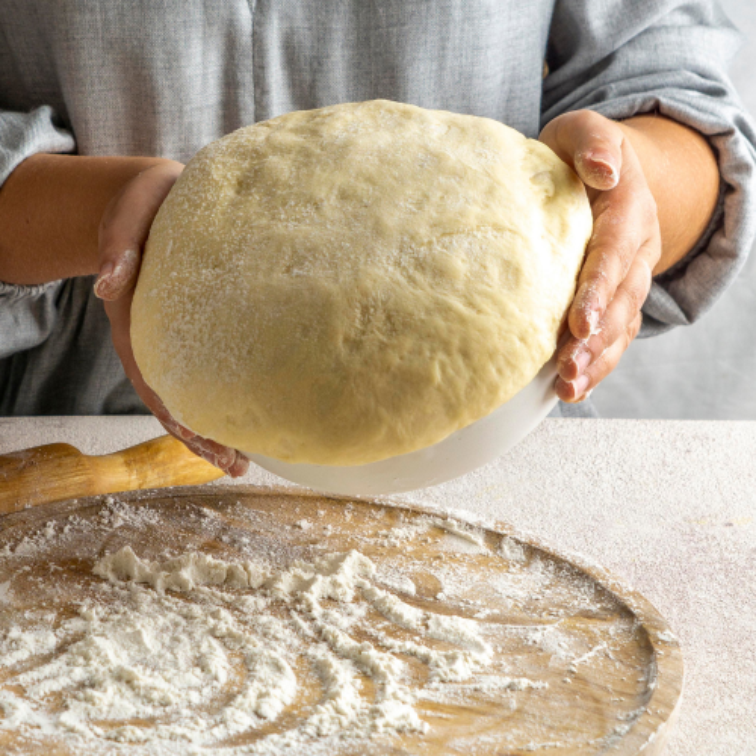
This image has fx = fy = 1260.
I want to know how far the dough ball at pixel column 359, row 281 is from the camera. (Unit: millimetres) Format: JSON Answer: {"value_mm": 672}
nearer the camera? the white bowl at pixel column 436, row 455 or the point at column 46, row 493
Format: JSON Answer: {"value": "white bowl at pixel column 436, row 455"}
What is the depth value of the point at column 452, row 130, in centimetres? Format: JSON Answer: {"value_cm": 74.7}
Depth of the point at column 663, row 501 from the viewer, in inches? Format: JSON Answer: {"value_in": 39.4}
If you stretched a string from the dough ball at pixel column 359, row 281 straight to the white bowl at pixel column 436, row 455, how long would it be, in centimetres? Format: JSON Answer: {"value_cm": 10.9}
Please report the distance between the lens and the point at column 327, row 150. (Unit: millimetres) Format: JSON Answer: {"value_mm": 735}
